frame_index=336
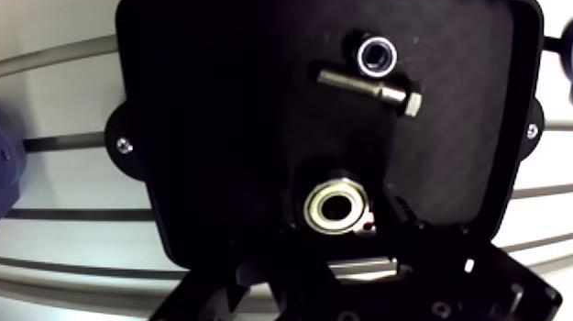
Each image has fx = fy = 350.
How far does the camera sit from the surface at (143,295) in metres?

0.23 metres

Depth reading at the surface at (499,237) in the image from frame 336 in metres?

0.21 metres

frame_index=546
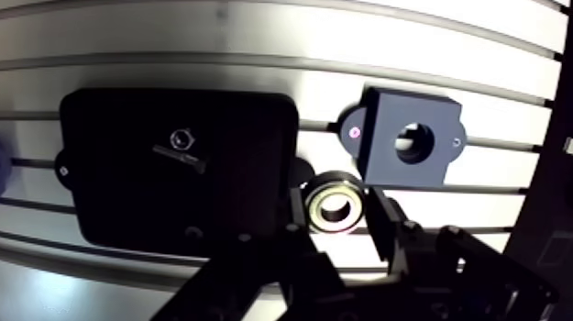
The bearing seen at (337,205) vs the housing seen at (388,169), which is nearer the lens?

the bearing

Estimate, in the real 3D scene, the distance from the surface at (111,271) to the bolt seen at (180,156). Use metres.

0.18 metres

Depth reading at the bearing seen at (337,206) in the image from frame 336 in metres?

0.18 metres

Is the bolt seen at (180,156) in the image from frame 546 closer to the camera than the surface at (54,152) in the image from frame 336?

nope

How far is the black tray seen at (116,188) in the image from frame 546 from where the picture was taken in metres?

0.29 metres

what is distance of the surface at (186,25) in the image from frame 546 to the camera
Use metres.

0.25 metres

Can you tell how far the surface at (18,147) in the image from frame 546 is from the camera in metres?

0.28 metres

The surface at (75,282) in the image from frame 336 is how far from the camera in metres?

0.22 metres

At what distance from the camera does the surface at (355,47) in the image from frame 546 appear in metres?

0.26 metres

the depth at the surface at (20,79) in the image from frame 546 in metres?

0.25 metres

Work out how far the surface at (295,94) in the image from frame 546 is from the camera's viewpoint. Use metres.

0.28 metres

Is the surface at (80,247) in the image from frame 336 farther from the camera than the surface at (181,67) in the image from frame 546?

nope

